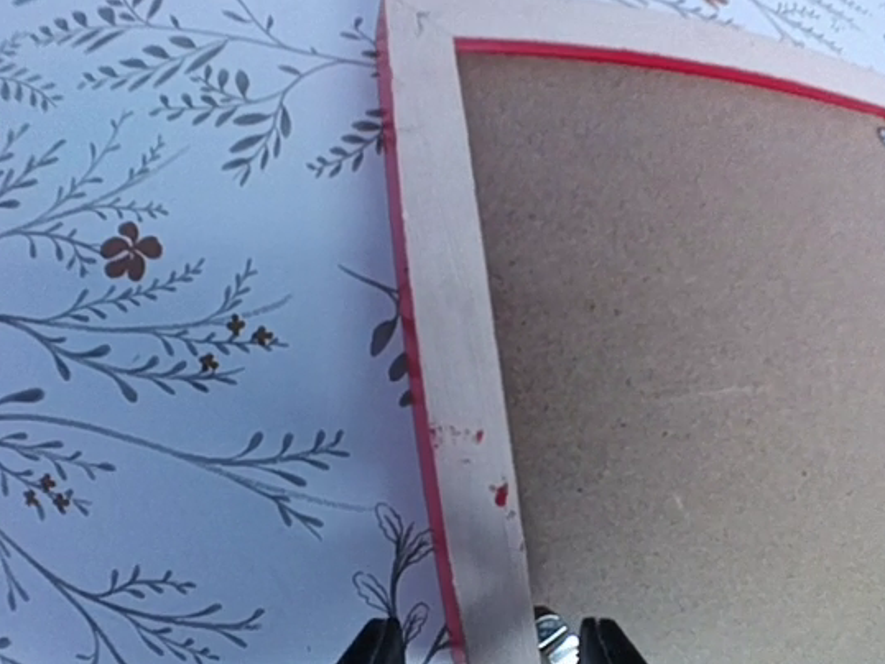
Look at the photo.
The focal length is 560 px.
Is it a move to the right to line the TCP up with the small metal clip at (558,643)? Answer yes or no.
Yes.
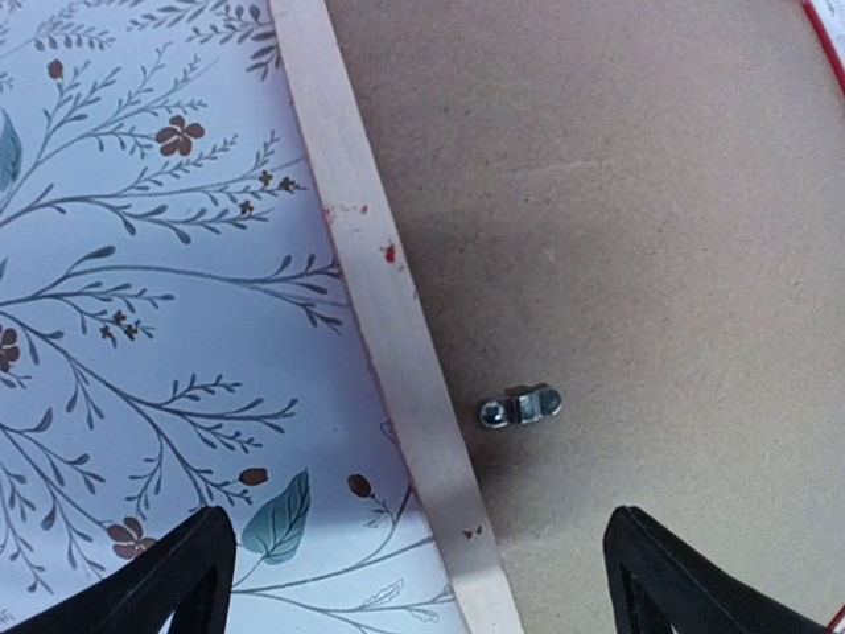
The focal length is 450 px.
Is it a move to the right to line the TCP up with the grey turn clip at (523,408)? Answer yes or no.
Yes.
